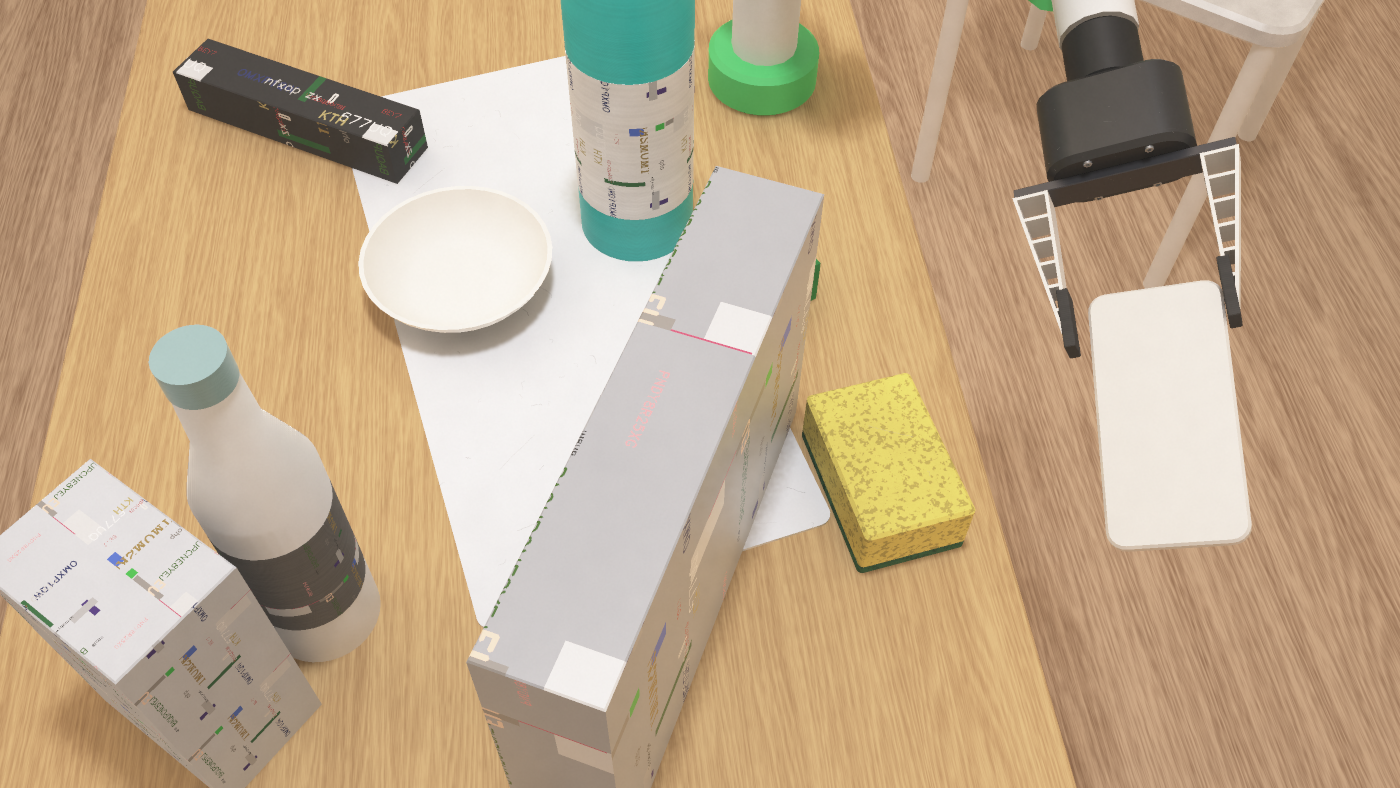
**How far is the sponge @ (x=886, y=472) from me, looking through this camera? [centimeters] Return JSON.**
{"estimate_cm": 68.7}

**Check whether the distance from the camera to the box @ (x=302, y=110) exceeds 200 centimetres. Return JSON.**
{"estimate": false}

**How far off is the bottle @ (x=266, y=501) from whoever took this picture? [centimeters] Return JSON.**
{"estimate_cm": 54.3}

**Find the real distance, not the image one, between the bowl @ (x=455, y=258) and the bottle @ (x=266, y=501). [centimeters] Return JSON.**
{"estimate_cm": 31.0}

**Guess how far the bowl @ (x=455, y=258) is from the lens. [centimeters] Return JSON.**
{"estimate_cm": 82.0}

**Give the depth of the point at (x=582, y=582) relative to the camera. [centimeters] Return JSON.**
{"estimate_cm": 48.1}

